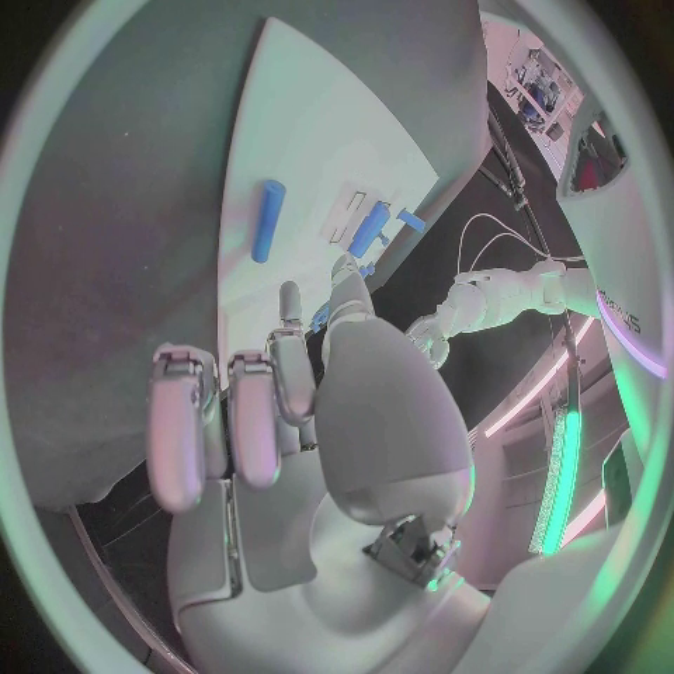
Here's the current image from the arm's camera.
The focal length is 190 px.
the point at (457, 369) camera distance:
101.4 centimetres
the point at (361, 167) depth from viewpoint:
14.5 centimetres
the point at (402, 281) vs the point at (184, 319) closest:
The point at (184, 319)
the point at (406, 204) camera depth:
28.0 centimetres
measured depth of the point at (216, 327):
17.8 centimetres
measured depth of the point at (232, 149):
7.1 centimetres
